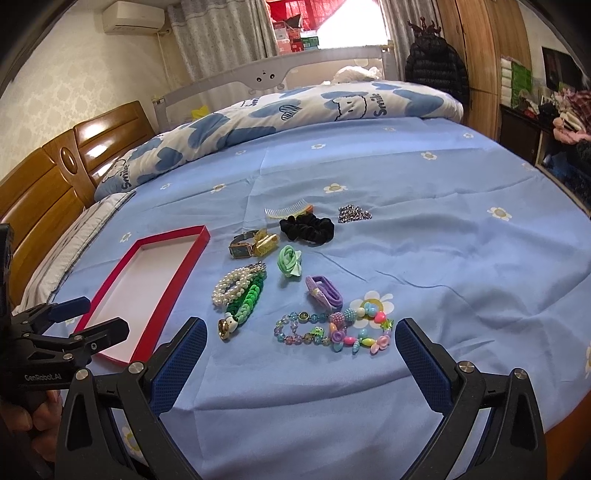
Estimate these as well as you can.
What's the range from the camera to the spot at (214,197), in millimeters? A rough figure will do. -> 543 mm.
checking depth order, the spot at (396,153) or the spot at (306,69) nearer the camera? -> The spot at (396,153).
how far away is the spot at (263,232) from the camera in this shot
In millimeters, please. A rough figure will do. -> 343 mm.
